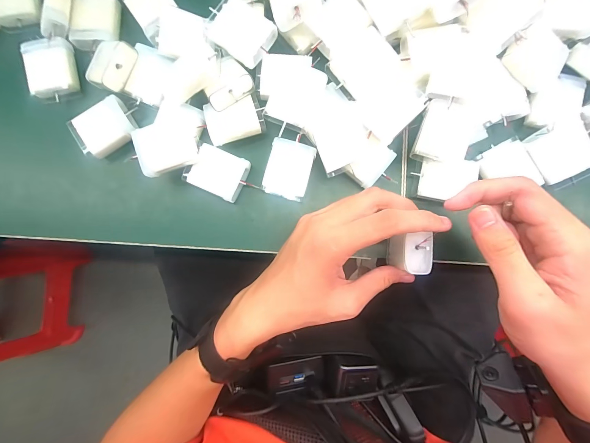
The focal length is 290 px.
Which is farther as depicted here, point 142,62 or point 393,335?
point 393,335

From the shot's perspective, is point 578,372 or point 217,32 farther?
point 217,32

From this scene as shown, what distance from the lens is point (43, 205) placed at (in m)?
0.277

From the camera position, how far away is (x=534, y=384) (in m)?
0.227

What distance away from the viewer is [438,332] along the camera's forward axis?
39.7 centimetres

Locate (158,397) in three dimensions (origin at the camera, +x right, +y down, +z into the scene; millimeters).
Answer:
(-133, 171, 280)

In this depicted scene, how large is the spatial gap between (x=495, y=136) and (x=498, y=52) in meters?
0.075

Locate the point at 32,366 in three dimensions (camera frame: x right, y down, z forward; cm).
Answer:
(-83.6, 46.1, 91.4)

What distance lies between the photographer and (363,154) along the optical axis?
253 mm

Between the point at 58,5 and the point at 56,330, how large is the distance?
100.2 centimetres

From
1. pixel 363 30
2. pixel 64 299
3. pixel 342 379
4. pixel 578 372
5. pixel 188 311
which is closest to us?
pixel 578 372

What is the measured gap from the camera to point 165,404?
10.81 inches

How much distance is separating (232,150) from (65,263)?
0.988 meters

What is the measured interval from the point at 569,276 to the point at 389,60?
0.205m

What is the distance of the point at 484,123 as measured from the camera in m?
0.263

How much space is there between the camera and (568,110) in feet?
0.857

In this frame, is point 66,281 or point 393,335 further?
point 66,281

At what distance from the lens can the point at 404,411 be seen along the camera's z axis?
0.344 m

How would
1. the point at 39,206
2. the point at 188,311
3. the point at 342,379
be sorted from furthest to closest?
the point at 188,311 > the point at 342,379 > the point at 39,206

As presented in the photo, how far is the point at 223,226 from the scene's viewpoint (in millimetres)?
279

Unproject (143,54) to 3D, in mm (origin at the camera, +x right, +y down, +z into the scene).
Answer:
(-136, -150, 257)

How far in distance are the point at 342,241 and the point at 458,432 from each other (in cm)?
33.7

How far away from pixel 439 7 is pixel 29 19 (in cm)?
38.3
